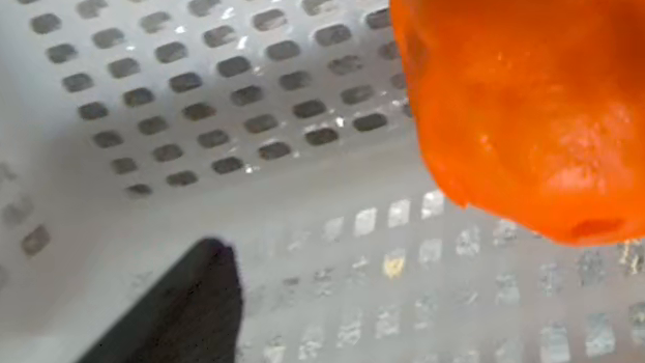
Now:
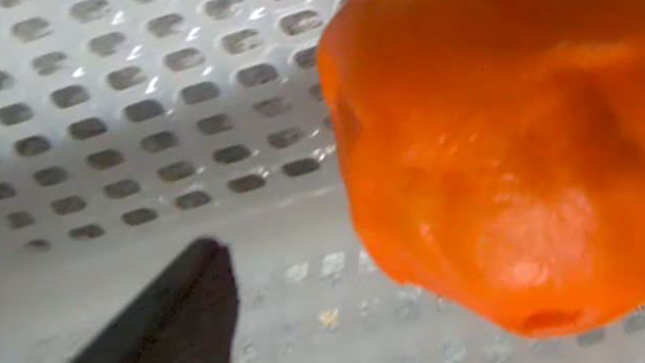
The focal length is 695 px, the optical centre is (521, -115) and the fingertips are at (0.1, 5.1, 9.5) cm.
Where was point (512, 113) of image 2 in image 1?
[560, 33]
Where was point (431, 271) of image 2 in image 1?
[488, 180]
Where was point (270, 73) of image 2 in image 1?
[344, 33]
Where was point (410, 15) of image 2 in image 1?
out of view
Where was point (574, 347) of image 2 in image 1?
[616, 274]
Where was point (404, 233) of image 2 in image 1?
[465, 146]
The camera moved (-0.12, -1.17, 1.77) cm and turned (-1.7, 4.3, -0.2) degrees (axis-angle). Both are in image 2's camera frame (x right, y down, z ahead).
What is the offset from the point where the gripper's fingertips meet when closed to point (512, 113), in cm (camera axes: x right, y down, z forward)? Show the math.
Same point in image 1: (560, 33)
Lens distortion: small
With the camera's turn undone = (560, 33) rotated by (1.7, -4.3, 0.2) degrees = (507, 11)
Shift in y = 11 - 113 = -102 px
Pixels from centre = 11 - (-115) = 126 px
Depth = (focal length * move down - pixels from centre * move ahead) / shift = (695 * (-1.17) - 126 * 1.77) / (-102) = (-813.15 - 223.02) / (-102) = -1036.17 / (-102) = 10.2 cm
Right of the camera: about -0.1 cm
Down from the camera: about 3.1 cm
From the fingertips = (right, down, depth) - fingertips = (-0.1, 3.1, 10.2) - (0.1, 5.1, 9.5) = (-0.2, -2.0, 0.7) cm
Would the fingertips close on that exact spot? maybe
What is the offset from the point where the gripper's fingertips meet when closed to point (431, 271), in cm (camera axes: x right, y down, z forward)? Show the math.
Same point in image 1: (488, 180)
Lens distortion: small
With the camera's turn undone = (488, 180) rotated by (1.7, -4.3, 0.2) degrees = (435, 158)
Shift in y = 158 - 271 = -113 px
Pixels from centre = 158 - (-115) = 273 px
Depth = (focal length * move down - pixels from centre * move ahead) / shift = (695 * (-1.17) - 273 * 1.77) / (-113) = (-813.15 - 483.21) / (-113) = -1296.36 / (-113) = 11.5 cm
Right of the camera: about -1.5 cm
Down from the camera: about 5.9 cm
From the fingertips = (right, down, depth) - fingertips = (-1.5, 5.9, 11.5) - (0.1, 5.1, 9.5) = (-1.6, 0.8, 2.0) cm
Would the fingertips close on that exact spot? maybe
